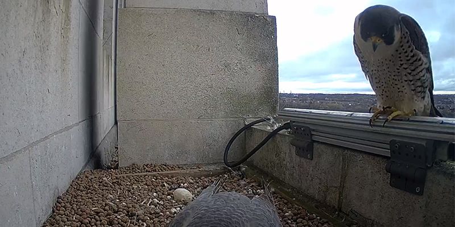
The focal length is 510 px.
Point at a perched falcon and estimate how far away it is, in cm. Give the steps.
Position in the image: (395, 62)
Opposite edges: (373, 5), (414, 115)
Span in the image = sqrt((414 - 373)^2 + (115 - 5)^2) = 117 px
Actual span: about 33.1 cm
Depth = focal length * actual span / span in the image = 510 * 33.1 / 117 = 144.3 cm
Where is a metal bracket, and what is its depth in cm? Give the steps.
Position in the image: (409, 165)
Opposite edges: (405, 190), (413, 142)
Span in the image = sqrt((413 - 405)^2 + (190 - 142)^2) = 49 px
Actual span: about 11.7 cm
Depth = focal length * actual span / span in the image = 510 * 11.7 / 49 = 121.8 cm
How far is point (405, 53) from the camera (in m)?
1.431
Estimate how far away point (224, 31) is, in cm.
218.2
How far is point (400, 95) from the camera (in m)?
1.493
